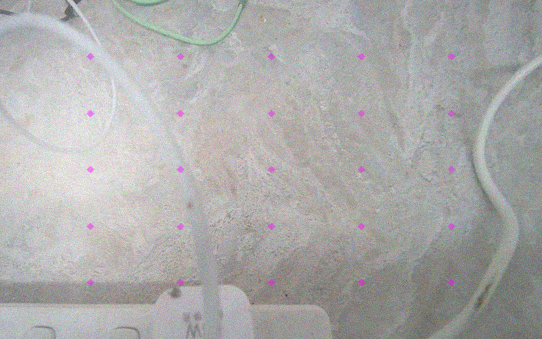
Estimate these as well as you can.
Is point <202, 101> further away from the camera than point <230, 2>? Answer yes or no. No
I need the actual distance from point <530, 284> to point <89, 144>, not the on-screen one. 30.6 cm or so.
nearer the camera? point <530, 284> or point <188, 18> I'd say point <530, 284>.
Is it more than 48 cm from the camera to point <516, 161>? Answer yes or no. No
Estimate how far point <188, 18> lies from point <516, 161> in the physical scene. ~28.5 cm
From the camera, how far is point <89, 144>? Around 19.1 cm.
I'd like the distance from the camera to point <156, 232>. I'd say 17.1 cm.
